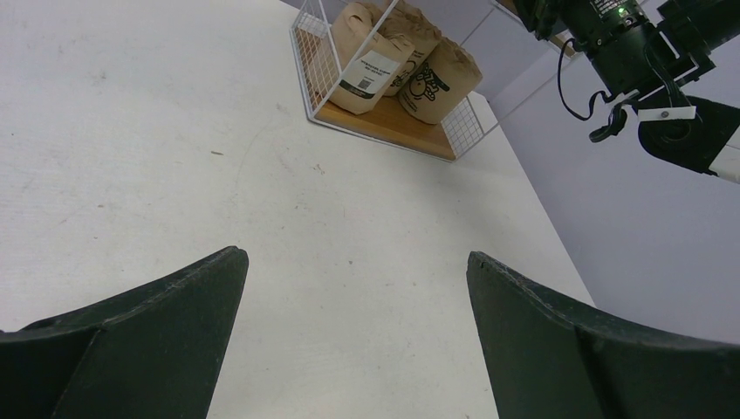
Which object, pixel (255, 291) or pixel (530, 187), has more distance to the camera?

Pixel (530, 187).

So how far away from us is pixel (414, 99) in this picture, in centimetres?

64.3 cm.

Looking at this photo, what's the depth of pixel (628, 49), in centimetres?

35.1 cm.

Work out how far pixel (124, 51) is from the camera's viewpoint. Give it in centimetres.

39.2 cm.

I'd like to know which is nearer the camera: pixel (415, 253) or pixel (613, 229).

Pixel (415, 253).

